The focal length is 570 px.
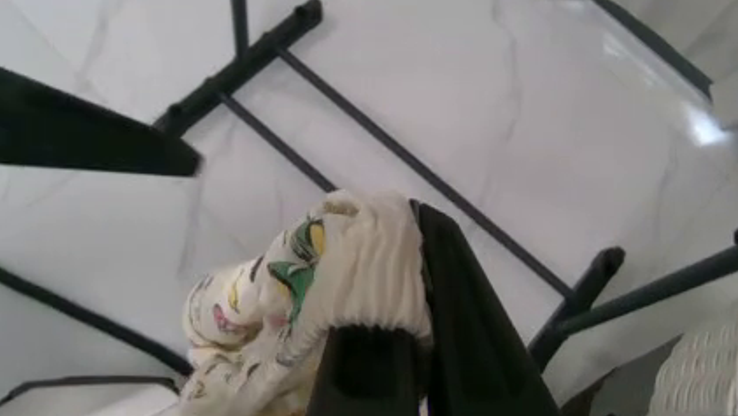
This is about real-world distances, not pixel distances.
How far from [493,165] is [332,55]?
1.223 ft

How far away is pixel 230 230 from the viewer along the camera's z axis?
94.2 centimetres

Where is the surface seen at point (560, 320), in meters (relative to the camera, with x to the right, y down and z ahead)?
(0.325, 0.192, 0.964)

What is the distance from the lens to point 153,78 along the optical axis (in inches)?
40.33

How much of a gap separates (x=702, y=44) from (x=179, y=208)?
1063 millimetres

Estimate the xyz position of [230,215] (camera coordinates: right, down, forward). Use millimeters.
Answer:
(-233, 13, 952)

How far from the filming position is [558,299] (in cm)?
98.9

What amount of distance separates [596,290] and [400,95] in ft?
1.647

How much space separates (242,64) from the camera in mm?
1015

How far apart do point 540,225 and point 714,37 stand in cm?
53.0

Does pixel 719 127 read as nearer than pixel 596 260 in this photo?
No

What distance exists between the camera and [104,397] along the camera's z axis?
586 mm

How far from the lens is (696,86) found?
1198mm

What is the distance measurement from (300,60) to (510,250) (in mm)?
525

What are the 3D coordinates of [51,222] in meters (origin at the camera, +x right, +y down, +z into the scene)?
(-0.504, 0.022, 0.887)

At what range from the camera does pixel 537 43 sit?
120.0 centimetres

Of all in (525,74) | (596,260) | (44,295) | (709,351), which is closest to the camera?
(709,351)

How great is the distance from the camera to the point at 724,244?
109.0cm

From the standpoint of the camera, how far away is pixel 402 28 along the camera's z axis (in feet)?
3.796

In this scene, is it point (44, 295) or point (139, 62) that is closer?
point (44, 295)

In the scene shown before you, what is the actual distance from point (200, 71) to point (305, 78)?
0.630 ft

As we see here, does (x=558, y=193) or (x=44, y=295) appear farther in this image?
(x=558, y=193)

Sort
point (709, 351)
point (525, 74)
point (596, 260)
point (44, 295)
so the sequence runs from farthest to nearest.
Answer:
point (525, 74) > point (596, 260) > point (44, 295) > point (709, 351)
